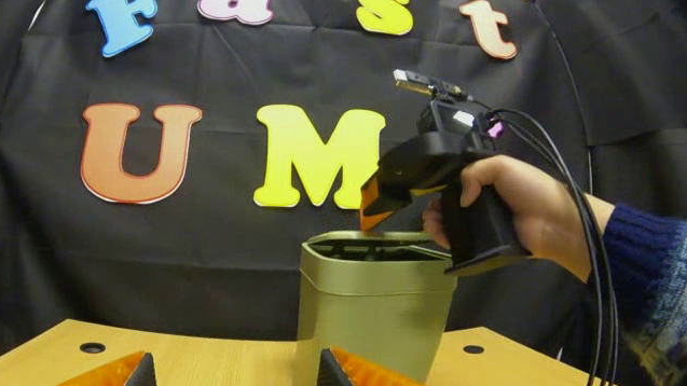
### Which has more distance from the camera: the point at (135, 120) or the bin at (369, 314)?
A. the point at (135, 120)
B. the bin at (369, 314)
A.

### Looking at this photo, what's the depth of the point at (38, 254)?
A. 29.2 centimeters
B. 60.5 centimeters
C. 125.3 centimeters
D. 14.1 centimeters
B.

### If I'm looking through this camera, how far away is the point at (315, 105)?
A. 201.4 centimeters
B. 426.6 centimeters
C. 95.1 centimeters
C.

